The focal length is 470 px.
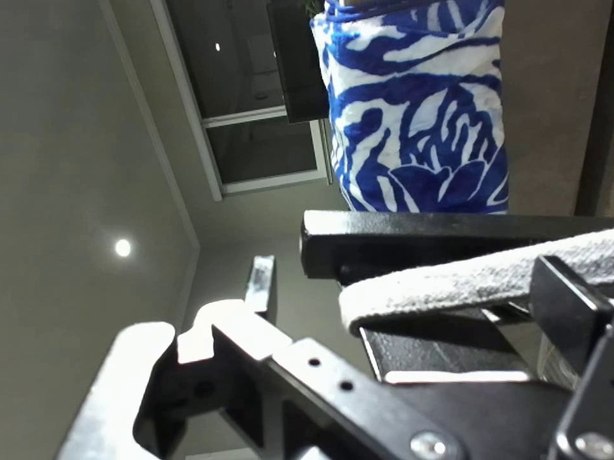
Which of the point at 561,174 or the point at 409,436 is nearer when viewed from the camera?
the point at 409,436

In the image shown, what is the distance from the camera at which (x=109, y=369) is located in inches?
3.78

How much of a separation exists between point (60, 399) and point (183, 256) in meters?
2.171

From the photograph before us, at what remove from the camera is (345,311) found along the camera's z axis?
0.595 ft

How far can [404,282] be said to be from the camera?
17.8cm

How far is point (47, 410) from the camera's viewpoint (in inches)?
94.76

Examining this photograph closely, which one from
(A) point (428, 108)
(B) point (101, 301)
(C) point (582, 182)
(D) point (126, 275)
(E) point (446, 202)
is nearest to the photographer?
(A) point (428, 108)

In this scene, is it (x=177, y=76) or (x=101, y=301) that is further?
(x=177, y=76)

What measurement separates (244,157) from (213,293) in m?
1.344

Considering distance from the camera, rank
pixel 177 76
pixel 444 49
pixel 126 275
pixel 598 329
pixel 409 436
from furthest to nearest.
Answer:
pixel 177 76
pixel 126 275
pixel 444 49
pixel 598 329
pixel 409 436

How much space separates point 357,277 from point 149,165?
4.125 m

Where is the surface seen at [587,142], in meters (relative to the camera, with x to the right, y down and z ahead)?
(0.869, -0.273, 1.434)

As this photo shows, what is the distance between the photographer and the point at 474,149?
3.730 ft

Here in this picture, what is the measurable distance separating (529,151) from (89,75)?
3011 mm

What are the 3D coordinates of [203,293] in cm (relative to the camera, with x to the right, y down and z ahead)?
(-98.9, 60.7, 449.6)

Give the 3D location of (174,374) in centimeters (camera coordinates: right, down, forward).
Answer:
(-3.0, 3.3, 10.8)

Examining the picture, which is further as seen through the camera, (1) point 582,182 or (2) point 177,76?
(2) point 177,76

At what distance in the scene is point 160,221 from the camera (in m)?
4.152

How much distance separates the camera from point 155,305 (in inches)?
149.92

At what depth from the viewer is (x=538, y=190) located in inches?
55.13

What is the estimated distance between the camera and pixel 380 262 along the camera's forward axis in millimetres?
217

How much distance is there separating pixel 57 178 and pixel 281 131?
218.8cm

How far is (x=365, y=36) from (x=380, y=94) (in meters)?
0.131
